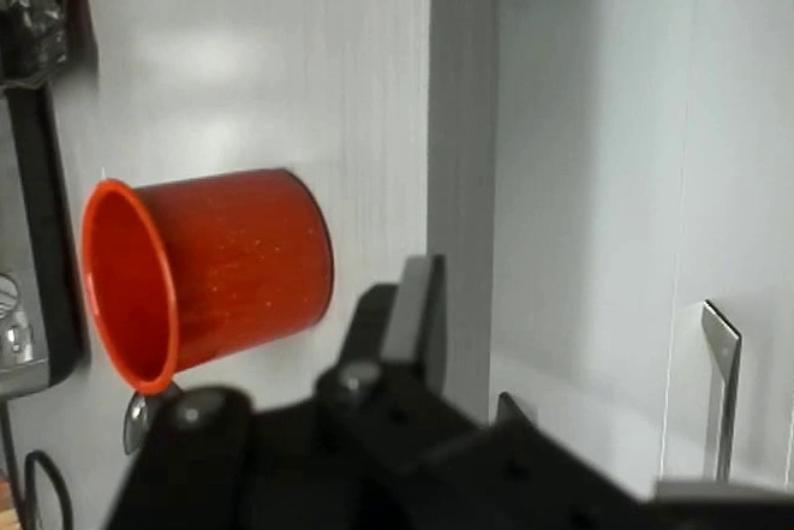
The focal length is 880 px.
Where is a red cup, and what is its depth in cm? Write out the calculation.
Position in the image: (250, 263)
Edges: (87, 307), (317, 206)
Size in pixels = sqrt((317 - 87)**2 + (307 - 206)**2) = 251 px
True size ~ 11.1 cm
Distance from the camera = focal length * true size / size in pixels = 880 * 11.1 / 251 = 38.9 cm
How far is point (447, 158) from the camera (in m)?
0.352
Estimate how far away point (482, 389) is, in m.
0.394
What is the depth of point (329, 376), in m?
0.117
